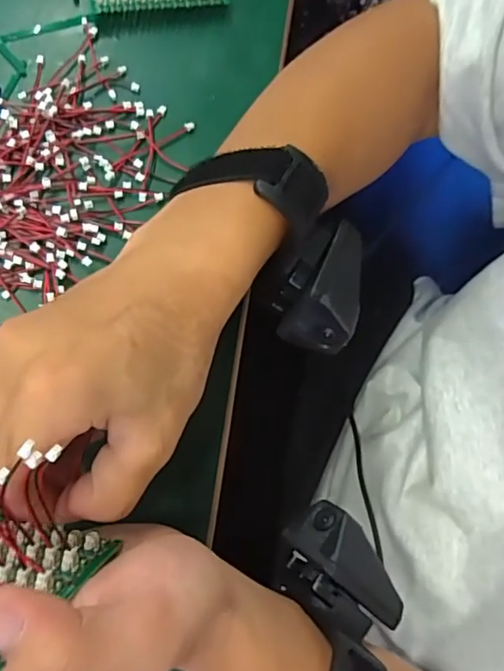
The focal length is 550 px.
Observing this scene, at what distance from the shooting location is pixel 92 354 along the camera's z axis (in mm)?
173

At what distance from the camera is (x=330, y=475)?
1.313ft

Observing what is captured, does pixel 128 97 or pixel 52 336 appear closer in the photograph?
pixel 52 336

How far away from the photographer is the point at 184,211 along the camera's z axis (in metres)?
0.228

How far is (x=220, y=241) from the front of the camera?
0.220m

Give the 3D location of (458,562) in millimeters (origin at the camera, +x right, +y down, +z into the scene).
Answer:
(117, 134, 349)

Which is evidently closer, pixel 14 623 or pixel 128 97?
pixel 14 623

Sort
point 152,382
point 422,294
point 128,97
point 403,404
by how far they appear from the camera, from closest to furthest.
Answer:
point 152,382 < point 128,97 < point 403,404 < point 422,294

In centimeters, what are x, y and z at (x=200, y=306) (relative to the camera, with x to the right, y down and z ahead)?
(-2.1, -1.1, 20.7)

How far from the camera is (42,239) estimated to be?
27.8 centimetres

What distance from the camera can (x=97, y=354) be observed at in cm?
17.5

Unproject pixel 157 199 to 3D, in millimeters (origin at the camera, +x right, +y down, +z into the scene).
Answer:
(-54, -75, 298)

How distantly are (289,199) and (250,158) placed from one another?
0.029 meters

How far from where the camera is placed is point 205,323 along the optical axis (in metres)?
0.207

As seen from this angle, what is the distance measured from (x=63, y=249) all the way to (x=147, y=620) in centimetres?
19.2

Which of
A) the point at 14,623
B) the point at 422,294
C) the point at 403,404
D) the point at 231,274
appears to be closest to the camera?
the point at 14,623

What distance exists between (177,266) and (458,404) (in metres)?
0.222

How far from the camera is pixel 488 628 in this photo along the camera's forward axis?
315mm

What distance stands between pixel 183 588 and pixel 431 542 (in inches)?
9.24

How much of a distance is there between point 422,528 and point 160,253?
25.8 cm

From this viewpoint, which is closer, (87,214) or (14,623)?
(14,623)

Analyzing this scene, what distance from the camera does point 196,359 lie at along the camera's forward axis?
8.08 inches

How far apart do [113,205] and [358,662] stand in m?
0.243
